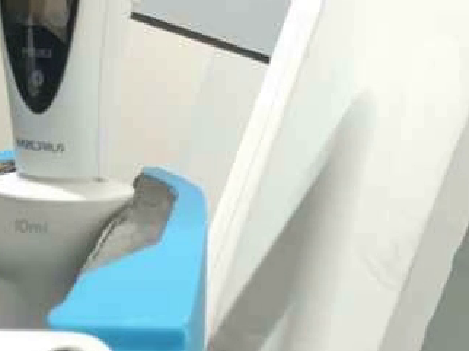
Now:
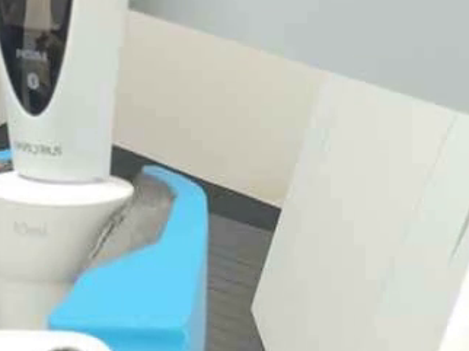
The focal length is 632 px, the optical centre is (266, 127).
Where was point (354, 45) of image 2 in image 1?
[207, 22]
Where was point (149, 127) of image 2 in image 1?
hidden
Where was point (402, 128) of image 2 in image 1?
[232, 139]
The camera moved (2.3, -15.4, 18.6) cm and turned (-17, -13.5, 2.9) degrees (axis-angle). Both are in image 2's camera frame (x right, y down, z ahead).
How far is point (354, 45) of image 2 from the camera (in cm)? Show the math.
Same point in image 1: (207, 22)
Lens distortion: small
Without the rotation = (207, 22) rotated by (17, 13.5, -2.9) degrees = (348, -189)
Disparity in y = -189 - 45 = -234 px
Pixels from centre = -189 - 127 = -316 px
Depth = (focal length × move down - pixels from centre × move ahead) / disparity = (632 × (-15.4) - (-316) × 18.6) / (-234) = (-9732.8 - (-5877.6)) / (-234) = -3855.2 / (-234) = 16.5 cm
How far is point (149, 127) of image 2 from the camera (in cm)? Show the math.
Same point in image 1: hidden, so can't triangulate
Depth ≈ 109.2 cm
